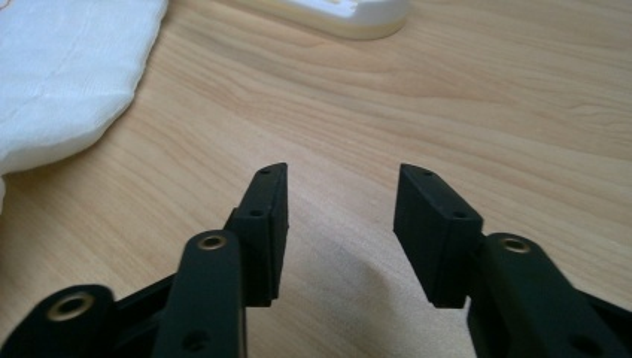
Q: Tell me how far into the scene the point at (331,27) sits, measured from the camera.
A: 21.1 centimetres
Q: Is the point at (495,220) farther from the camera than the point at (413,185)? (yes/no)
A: Yes
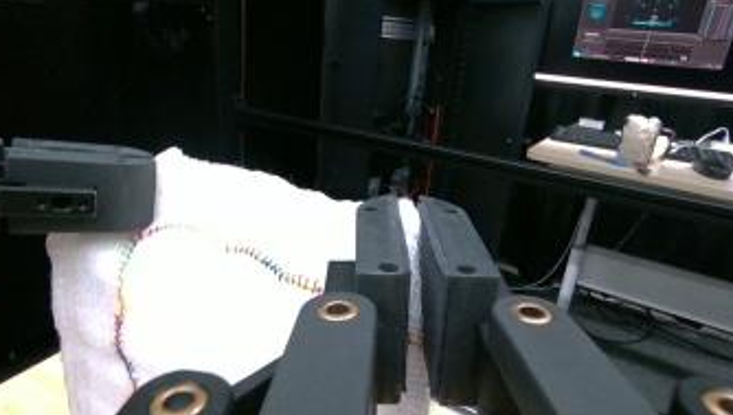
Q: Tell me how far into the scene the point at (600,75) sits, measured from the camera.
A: 138.3 centimetres
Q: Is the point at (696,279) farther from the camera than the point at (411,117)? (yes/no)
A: No
